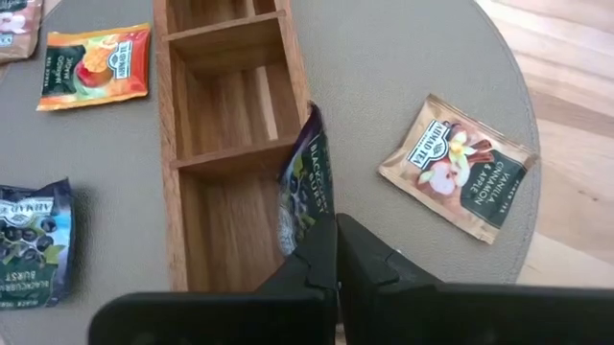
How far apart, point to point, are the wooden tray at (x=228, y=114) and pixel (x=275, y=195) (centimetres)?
~6.3 cm
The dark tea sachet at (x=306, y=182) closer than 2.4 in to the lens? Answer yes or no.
No
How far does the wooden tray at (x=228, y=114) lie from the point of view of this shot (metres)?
It's 0.201 m away.
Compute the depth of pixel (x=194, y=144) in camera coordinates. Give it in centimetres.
I'd say 17.9 cm.
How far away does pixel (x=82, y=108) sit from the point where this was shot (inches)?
Pixel (x=82, y=108) sits about 8.6 in away.
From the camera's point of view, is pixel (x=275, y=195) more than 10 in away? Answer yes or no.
No
